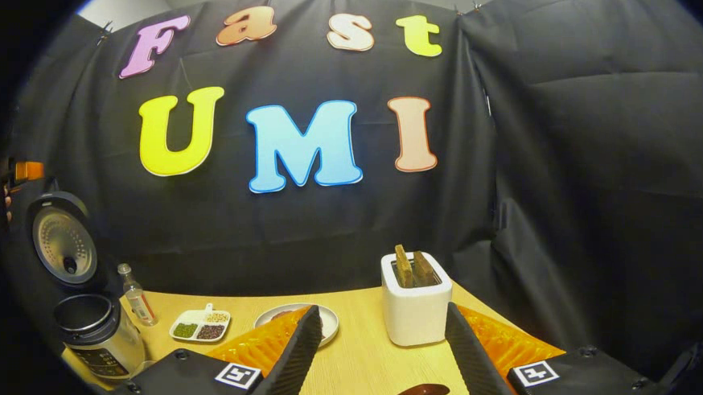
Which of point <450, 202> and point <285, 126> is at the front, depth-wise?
point <285, 126>
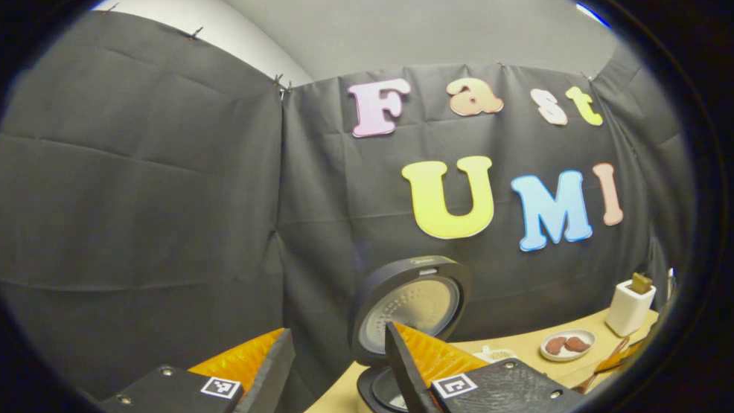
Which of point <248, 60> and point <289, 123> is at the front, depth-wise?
point <289, 123>
